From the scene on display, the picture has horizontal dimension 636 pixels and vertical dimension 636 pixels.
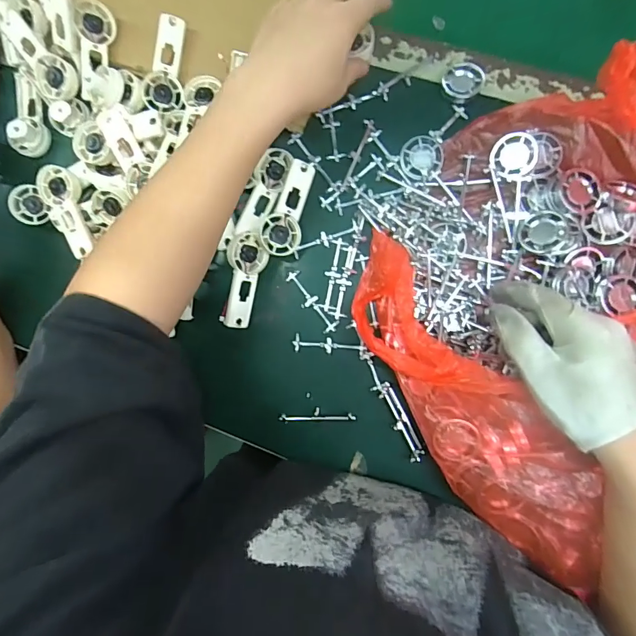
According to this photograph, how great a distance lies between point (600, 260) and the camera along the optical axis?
36.8 centimetres

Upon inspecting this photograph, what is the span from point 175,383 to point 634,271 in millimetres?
402

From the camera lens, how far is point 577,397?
279 mm

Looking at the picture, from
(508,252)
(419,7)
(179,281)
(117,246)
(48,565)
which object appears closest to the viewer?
(48,565)

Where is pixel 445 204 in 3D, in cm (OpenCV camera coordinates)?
(11.8, -10.5, 38.7)

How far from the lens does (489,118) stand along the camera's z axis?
0.40 metres

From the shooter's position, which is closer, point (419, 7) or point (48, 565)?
point (48, 565)

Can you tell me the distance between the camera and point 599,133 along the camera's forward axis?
36.4 centimetres

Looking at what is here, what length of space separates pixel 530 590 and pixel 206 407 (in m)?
0.30

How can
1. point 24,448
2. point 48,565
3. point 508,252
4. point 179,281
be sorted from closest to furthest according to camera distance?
point 48,565 → point 24,448 → point 179,281 → point 508,252

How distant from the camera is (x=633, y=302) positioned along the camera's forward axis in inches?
13.91

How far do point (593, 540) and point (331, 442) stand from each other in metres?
0.23

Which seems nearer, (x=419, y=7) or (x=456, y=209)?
(x=456, y=209)

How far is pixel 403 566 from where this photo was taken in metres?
0.29

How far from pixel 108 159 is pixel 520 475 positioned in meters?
0.48

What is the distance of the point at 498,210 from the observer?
38.6cm

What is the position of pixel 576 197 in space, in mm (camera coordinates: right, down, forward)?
(225, -105, 363)

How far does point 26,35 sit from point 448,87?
42.6 centimetres

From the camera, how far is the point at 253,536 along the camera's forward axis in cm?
26.1

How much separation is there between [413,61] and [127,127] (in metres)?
0.29

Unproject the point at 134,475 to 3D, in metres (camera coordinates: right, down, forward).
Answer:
(-0.100, 0.086, 0.228)

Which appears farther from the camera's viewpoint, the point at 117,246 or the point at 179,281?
the point at 179,281

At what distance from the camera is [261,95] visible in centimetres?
29.9
